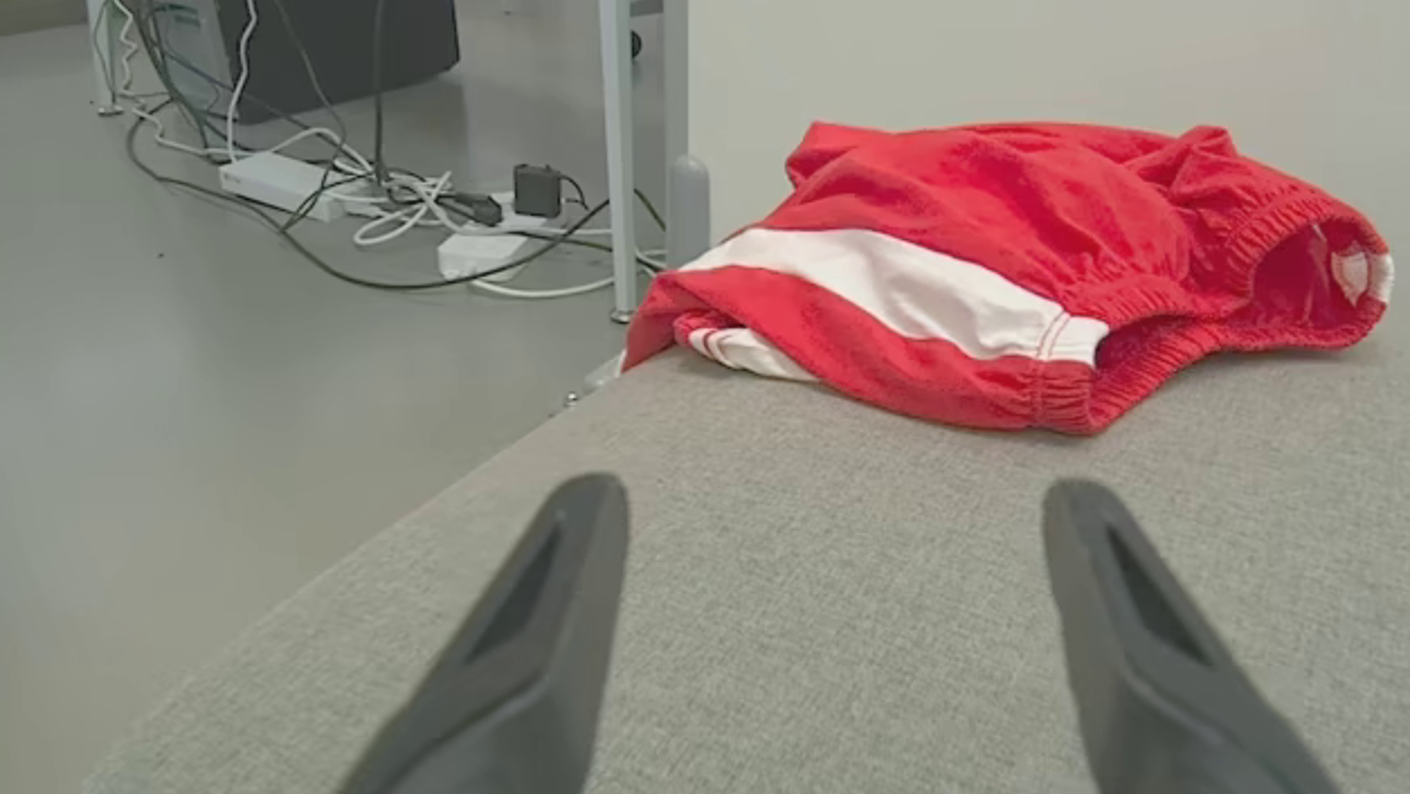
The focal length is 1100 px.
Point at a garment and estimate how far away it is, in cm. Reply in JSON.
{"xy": [1010, 273], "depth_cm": 37.6}
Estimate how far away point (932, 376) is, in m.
0.371
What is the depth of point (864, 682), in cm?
27.2
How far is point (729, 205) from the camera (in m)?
1.053
